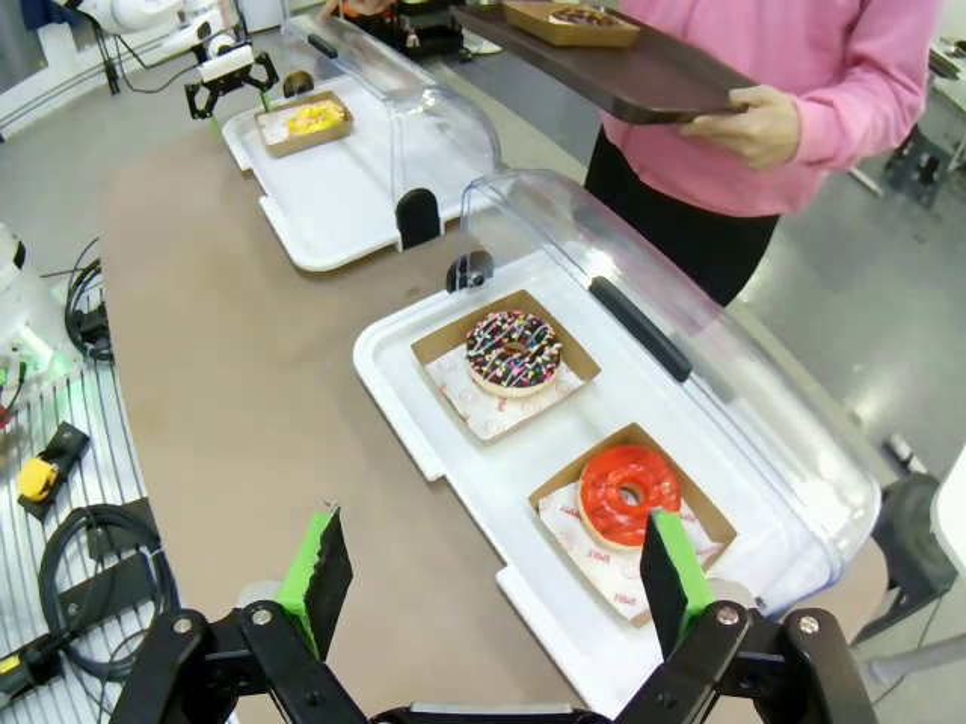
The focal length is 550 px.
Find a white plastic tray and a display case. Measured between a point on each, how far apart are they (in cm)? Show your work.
White plastic tray: pixel (606, 655), depth ~ 39.9 cm
Display case: pixel (686, 380), depth ~ 32.9 cm
Difference across the image ~ 22.7 cm
Depth difference = 39.9 - 32.9 = 7.0 cm
Straight-line distance = sqrt(difference across the image**2 + depth difference**2) = sqrt(22.7**2 + 7.0**2) = 23.8 cm
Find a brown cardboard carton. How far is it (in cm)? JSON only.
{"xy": [713, 519], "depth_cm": 44.8}
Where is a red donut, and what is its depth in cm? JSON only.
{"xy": [628, 481], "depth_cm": 45.2}
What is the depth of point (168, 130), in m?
2.333
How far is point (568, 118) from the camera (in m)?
2.453
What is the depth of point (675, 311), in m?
0.373
